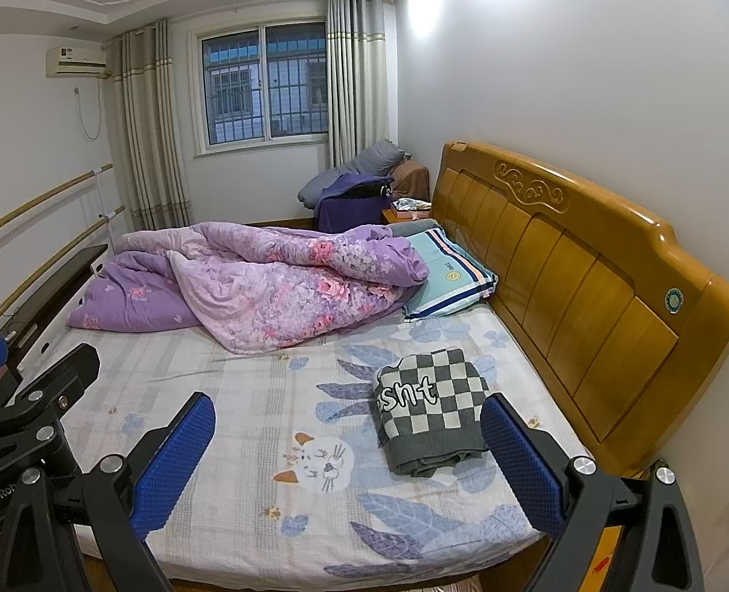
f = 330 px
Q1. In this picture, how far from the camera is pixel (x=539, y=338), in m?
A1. 0.959

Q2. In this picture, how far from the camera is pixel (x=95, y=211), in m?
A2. 2.322

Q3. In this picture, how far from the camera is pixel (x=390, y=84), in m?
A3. 2.861

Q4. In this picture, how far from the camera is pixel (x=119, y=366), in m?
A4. 0.969

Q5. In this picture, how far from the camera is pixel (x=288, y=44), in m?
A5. 2.581

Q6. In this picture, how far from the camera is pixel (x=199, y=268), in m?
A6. 1.288

